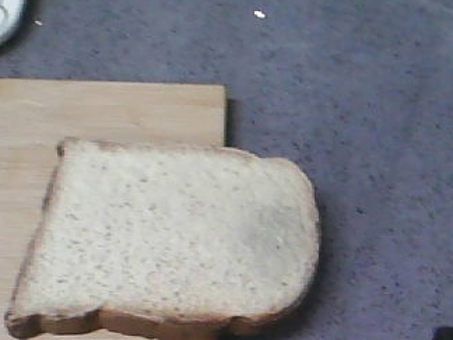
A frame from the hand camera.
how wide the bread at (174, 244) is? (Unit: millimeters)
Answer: Close to 135mm.
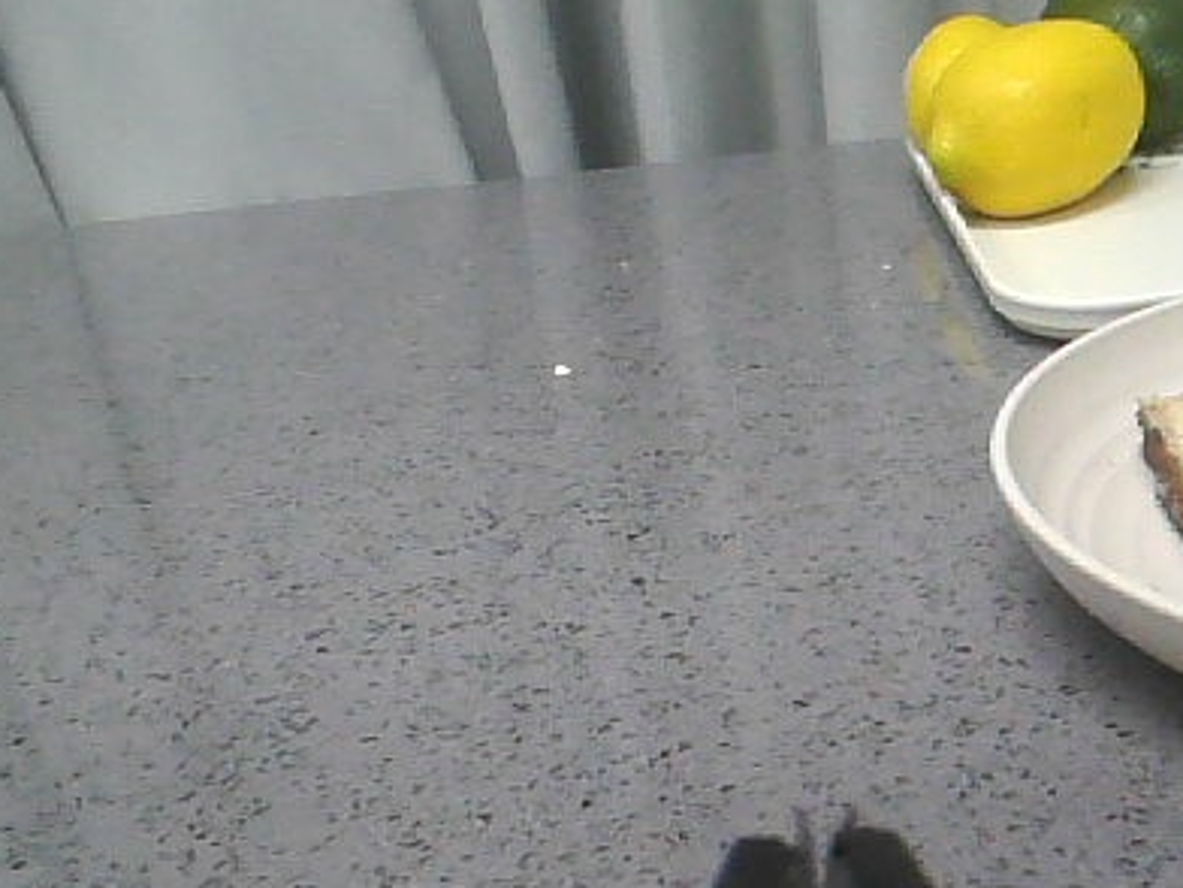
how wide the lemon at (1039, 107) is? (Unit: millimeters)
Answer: Close to 73mm.
